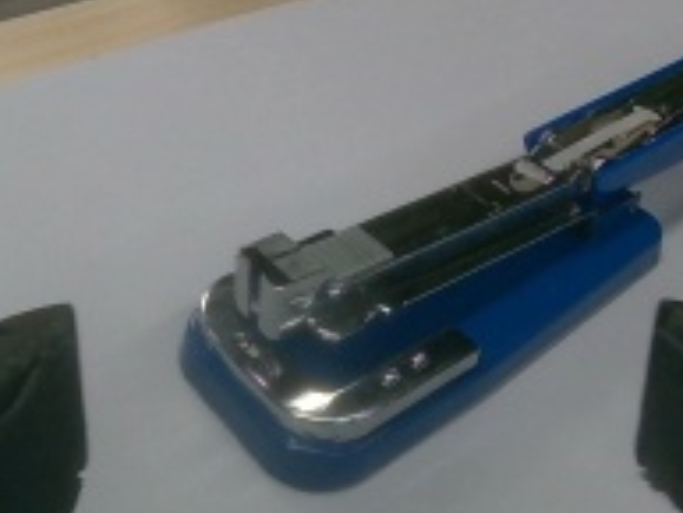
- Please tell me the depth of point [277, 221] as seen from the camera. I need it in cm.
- 22.6 cm
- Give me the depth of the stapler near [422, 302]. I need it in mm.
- 173 mm
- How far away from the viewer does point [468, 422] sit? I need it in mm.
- 174 mm
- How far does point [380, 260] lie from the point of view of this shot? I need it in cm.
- 16.4 cm
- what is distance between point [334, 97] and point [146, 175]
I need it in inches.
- 3.2 in
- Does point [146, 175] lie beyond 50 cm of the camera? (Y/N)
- N
